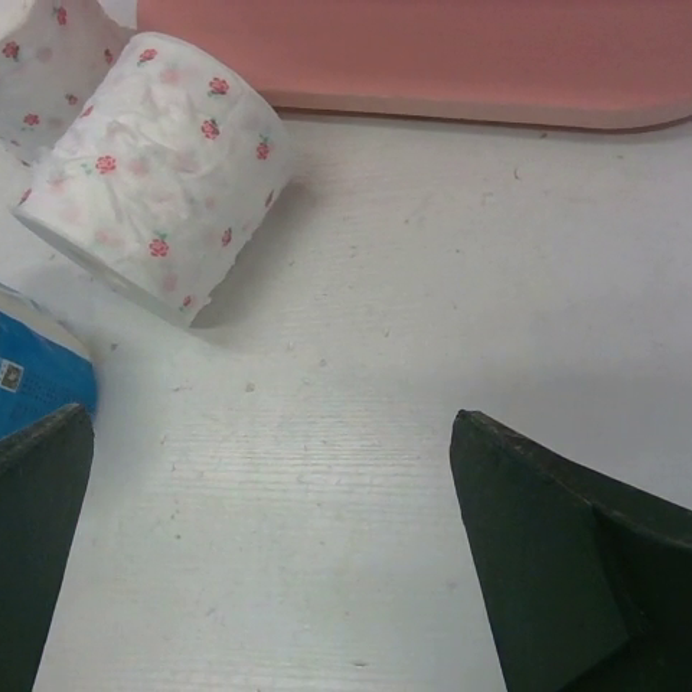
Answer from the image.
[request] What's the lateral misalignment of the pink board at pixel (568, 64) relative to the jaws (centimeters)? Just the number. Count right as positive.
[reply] 15.7
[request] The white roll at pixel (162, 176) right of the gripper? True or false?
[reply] false
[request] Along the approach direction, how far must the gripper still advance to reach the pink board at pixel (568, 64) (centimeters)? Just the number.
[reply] 24.6
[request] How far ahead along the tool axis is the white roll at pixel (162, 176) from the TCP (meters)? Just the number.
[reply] 0.168
